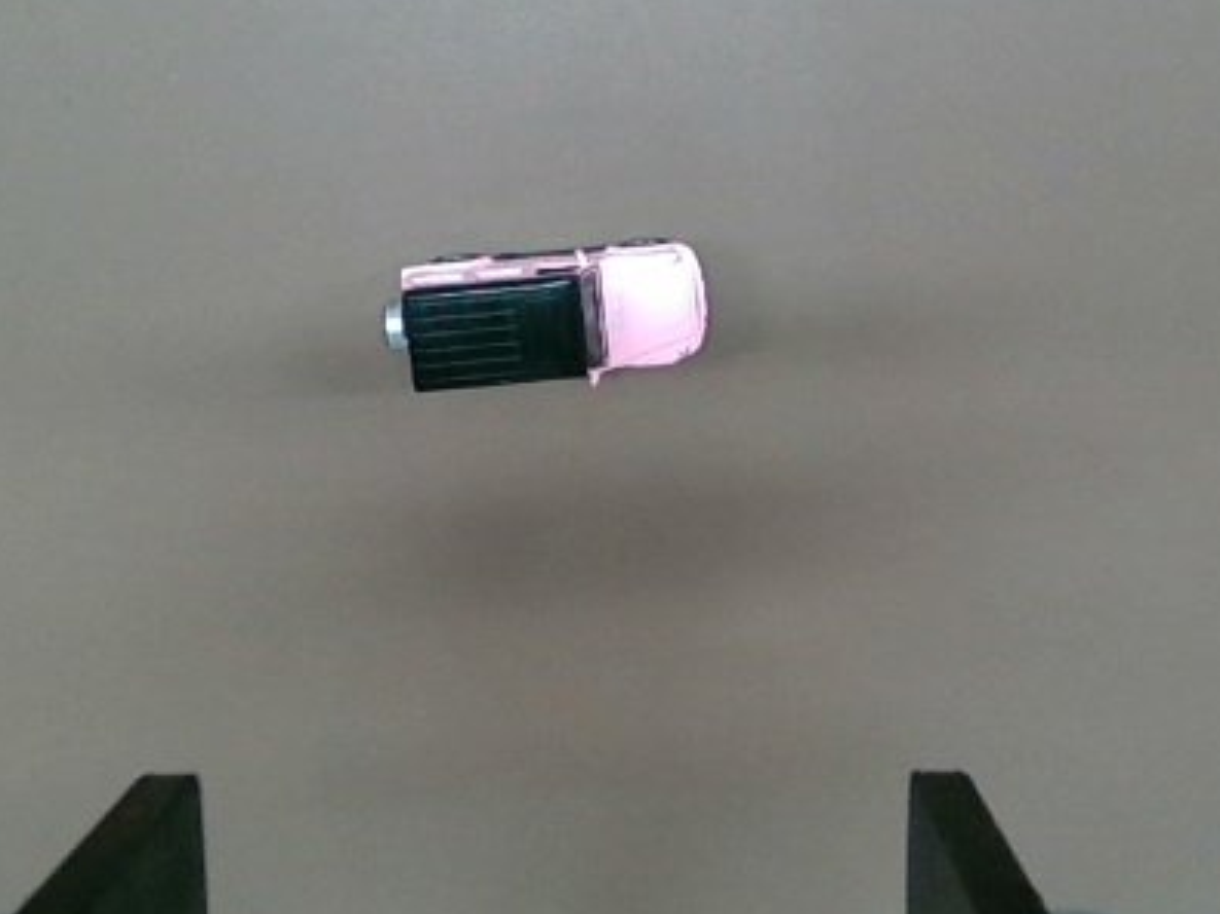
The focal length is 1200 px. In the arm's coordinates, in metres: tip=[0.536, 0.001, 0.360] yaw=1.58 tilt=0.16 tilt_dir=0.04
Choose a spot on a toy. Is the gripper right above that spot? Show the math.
Toy: at (557, 313)
Spot straight below the gripper: (603, 302)
Offset right in the image ≈ -0.018 m
Offset up in the image ≈ -0.002 m
Image right, in the arm's axes = (cos(yaw), sin(yaw)) = (cos(1.58), sin(1.58)) = (-0.009, 1.000)
Image up, in the arm's axes = (-sin(yaw), cos(yaw)) = (-1.000, -0.009)
Move = offset right × image right + offset up × image up = -0.018 × (-0.009, 1.000) + (-0.002) × (-1.000, -0.009) = (0.002, -0.018) m
Goal = tip + move = (0.536, 0.001) + (0.002, -0.018) = (0.538, -0.017) m
Length of the move = √(0.002² + (-0.018)²) = 0.018 m
Lined up (within 0.02 m)? 0.018 < 0.02, so yes
